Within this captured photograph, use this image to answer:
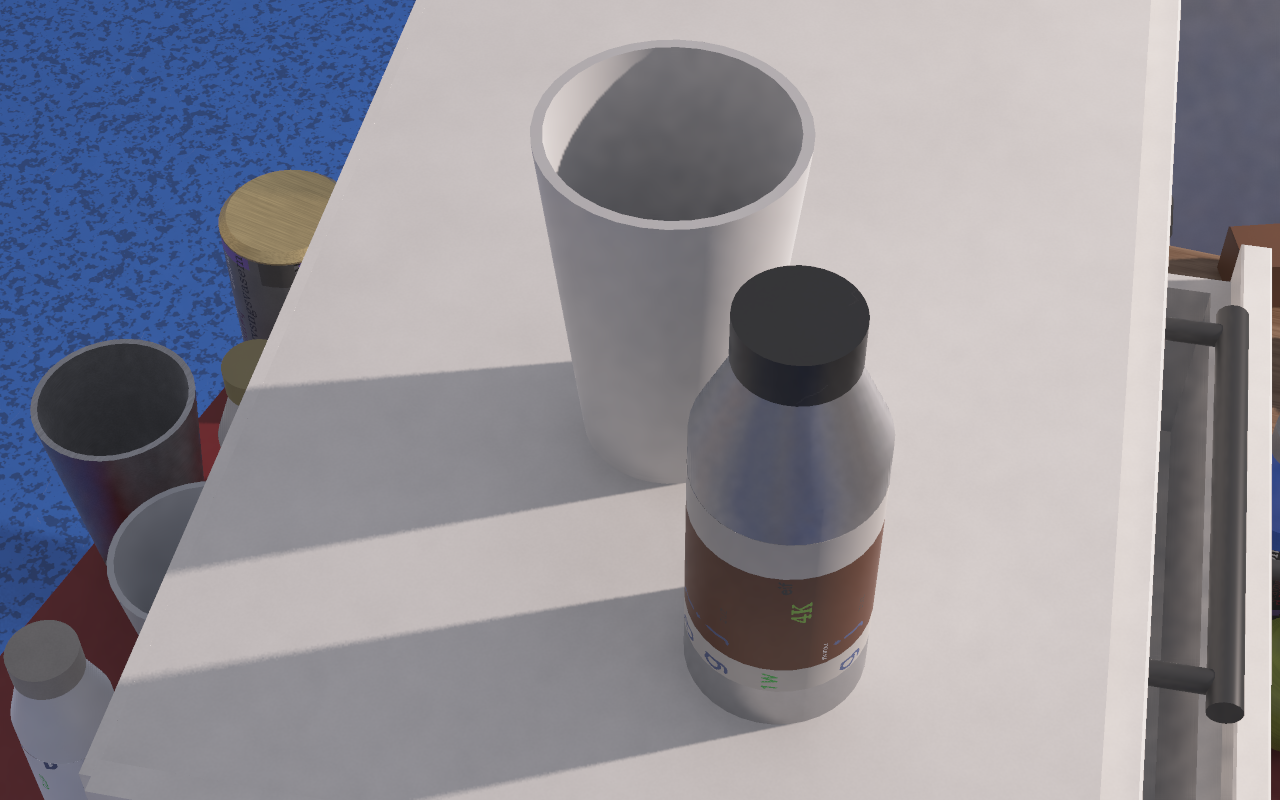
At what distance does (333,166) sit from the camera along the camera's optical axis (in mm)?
2474

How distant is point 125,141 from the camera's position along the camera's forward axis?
8.220ft

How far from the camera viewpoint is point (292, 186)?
1021 millimetres

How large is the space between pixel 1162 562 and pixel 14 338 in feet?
5.59

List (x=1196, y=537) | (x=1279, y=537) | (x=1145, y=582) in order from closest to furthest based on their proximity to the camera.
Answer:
(x=1145, y=582) → (x=1196, y=537) → (x=1279, y=537)

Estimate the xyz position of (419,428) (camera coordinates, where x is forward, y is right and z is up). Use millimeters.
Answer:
(591, -63, -8)

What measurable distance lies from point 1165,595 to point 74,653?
439mm

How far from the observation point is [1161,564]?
85.3 cm

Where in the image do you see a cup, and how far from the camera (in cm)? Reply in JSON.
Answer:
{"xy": [116, 419], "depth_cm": 99.8}

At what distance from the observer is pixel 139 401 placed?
0.99 metres

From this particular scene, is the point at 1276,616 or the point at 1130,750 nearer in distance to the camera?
the point at 1130,750

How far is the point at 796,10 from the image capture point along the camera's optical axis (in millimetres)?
715

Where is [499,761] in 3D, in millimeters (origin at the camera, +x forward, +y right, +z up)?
(519, -35, -90)

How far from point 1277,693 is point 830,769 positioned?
1.506 ft

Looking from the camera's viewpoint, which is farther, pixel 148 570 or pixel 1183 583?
pixel 148 570

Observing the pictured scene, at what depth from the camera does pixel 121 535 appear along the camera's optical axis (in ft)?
2.99

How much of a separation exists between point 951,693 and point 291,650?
0.17m

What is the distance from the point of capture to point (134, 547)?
92.2cm
